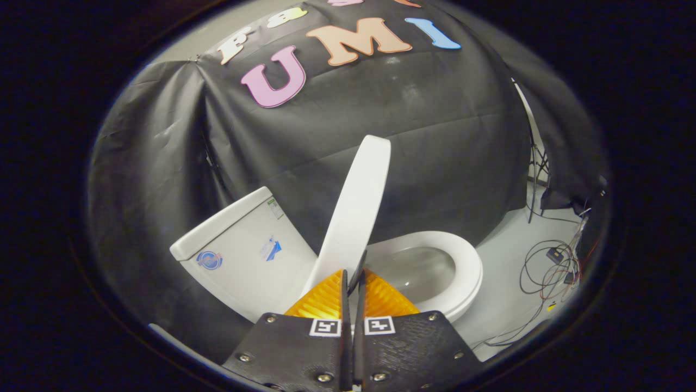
delta depth pixel (406, 198) vs the seat at (462, 261)? Use a full sentence.
Answer:
The extra depth of pixel (406, 198) over the seat at (462, 261) is 35.7 cm.
Estimate how far the toilet lid at (356, 207) lies from the seat at (462, 261) in the physical scene. Use a full sentence.
Answer:
Measured in 3D, the distance from the seat at (462, 261) to the toilet lid at (356, 207) is 32.1 cm.
Which is farther out, the toilet lid at (356, 207) or pixel (308, 326)? Use a full sentence.
Answer:
Of the pair the toilet lid at (356, 207) and pixel (308, 326), the one farther out is the toilet lid at (356, 207).
Of pixel (371, 283) and pixel (463, 256), which one is farther from the camera? Use a full sentence.
Answer:
Out of pixel (463, 256) and pixel (371, 283), the one further from the camera is pixel (463, 256).
Please estimate how far pixel (397, 96) lies from pixel (371, 283). Use a full sentence.
Answer:
The segment joining pixel (397, 96) and pixel (371, 283) has a length of 64.4 cm.
Would you say pixel (410, 100) sits under 120 cm away from the camera? Reply YES or NO.
Answer:
YES
